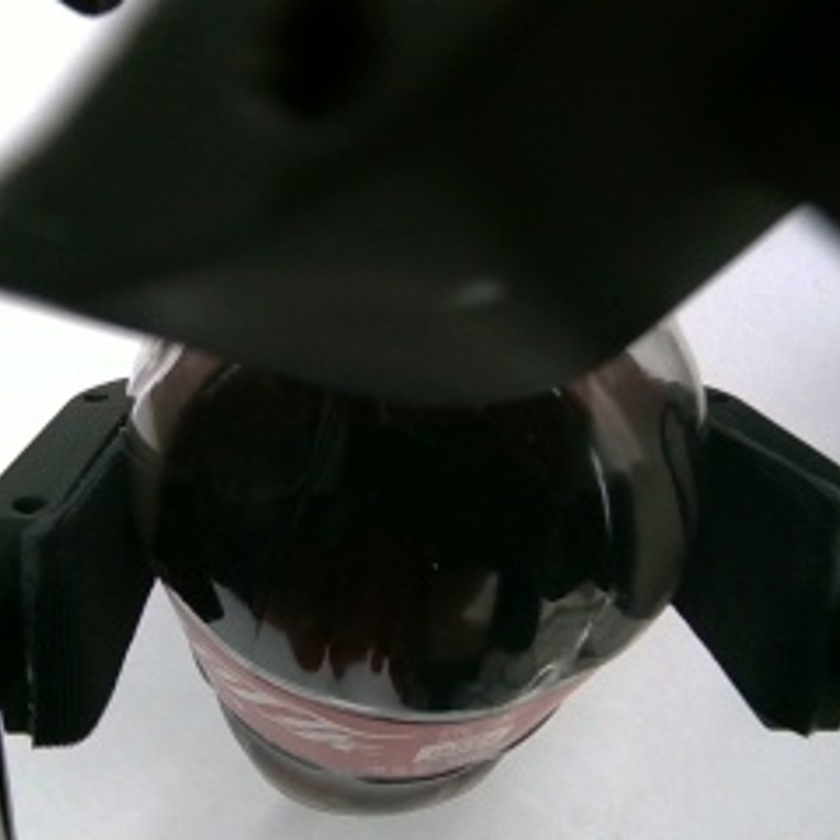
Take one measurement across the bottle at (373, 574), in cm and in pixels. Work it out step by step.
True size ≈ 5.7 cm
Edge pixels: (161, 580), (676, 566)
Size in the image = √((676 − 161)² + (580 − 566)²) = 515 px
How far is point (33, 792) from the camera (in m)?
0.198
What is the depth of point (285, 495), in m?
0.076
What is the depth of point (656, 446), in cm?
8.0
